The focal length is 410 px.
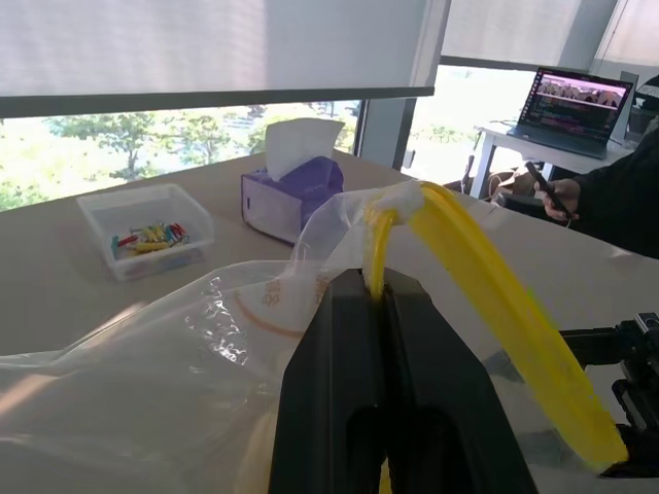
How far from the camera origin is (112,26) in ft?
2.02

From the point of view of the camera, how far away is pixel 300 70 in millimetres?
912

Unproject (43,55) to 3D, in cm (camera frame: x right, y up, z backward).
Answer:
(-40.6, 28.4, -57.5)

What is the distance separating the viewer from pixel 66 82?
1.998 feet

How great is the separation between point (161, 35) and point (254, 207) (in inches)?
16.61

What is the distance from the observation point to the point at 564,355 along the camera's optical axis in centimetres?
8.9

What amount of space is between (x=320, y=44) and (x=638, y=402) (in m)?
0.91

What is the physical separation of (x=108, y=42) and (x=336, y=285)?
72.3 cm

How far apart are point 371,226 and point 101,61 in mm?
717

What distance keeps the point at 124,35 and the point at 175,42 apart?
89 mm

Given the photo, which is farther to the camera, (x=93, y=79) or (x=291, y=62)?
(x=291, y=62)

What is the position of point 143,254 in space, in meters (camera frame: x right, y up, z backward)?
(-0.180, -0.003, -0.399)

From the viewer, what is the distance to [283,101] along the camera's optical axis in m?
0.91

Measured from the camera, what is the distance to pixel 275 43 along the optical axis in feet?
2.74

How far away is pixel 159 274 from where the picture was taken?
384mm

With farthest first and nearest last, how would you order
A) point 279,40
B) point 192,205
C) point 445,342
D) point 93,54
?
point 279,40
point 93,54
point 192,205
point 445,342

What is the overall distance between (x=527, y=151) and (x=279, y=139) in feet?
3.62

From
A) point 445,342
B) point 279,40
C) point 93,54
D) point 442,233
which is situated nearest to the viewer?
point 445,342

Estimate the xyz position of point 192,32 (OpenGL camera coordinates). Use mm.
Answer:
(-237, 390, -708)

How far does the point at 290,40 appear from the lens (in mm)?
858

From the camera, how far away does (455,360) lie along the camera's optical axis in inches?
2.59

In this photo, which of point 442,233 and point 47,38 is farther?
point 47,38

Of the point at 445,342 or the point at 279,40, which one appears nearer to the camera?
the point at 445,342
